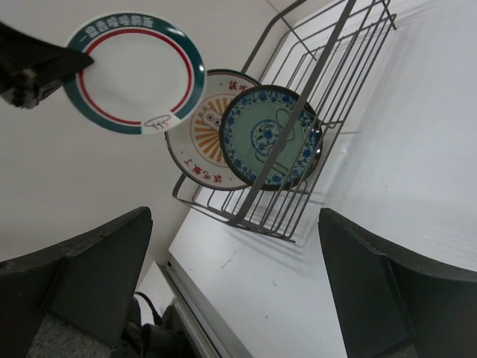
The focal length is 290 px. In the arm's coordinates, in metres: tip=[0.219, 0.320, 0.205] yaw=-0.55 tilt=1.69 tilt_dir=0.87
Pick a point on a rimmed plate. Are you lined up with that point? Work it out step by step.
Rimmed plate: pixel (143, 85)
Going straight down, the gripper lands at: (424, 325)
Error right in the image ≈ -0.117 m
Error up in the image ≈ 0.274 m
Image right, in the arm's axes = (cos(yaw), sin(yaw)) = (cos(-0.55), sin(-0.55)) = (0.853, -0.523)
Image up, in the arm's axes = (-sin(yaw), cos(yaw)) = (0.523, 0.853)
Move = error right × image right + error up × image up = -0.117 × (0.853, -0.523) + 0.274 × (0.523, 0.853) = (0.044, 0.295) m
Target = tip + move = (0.219, 0.320) + (0.044, 0.295) = (0.263, 0.615) m
Length of the move = √(0.044² + 0.295²) = 0.298 m
Lined up (within 0.02 m)? 0.298 ≥ 0.02, so no
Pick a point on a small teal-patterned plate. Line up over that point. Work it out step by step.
Small teal-patterned plate: pixel (256, 117)
Going straight down, the gripper lands at: (424, 325)
Error right in the image ≈ -0.054 m
Error up in the image ≈ 0.274 m
Image right, in the arm's axes = (cos(yaw), sin(yaw)) = (cos(-0.55), sin(-0.55)) = (0.853, -0.523)
Image up, in the arm's axes = (-sin(yaw), cos(yaw)) = (0.523, 0.853)
Move = error right × image right + error up × image up = -0.054 × (0.853, -0.523) + 0.274 × (0.523, 0.853) = (0.097, 0.262) m
Target = tip + move = (0.219, 0.320) + (0.097, 0.262) = (0.316, 0.582) m
Length of the move = √(0.097² + 0.262²) = 0.279 m
Lined up before the move (within 0.02 m)? 0.279 ≥ 0.02, so no
